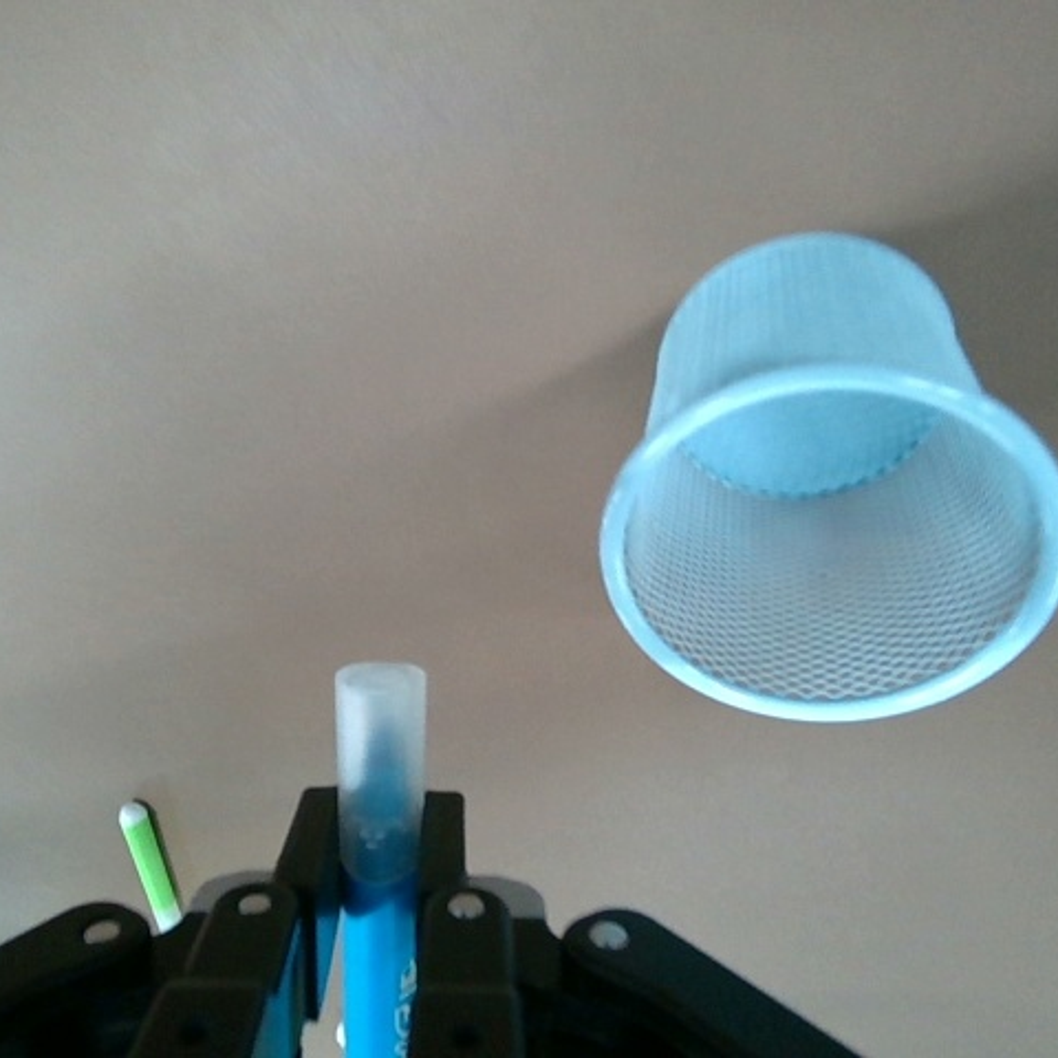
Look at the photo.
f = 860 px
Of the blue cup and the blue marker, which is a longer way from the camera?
the blue cup
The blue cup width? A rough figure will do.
approx. 3 inches
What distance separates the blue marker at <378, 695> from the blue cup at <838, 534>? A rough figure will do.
approx. 7 inches
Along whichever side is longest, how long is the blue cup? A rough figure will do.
approx. 5 inches
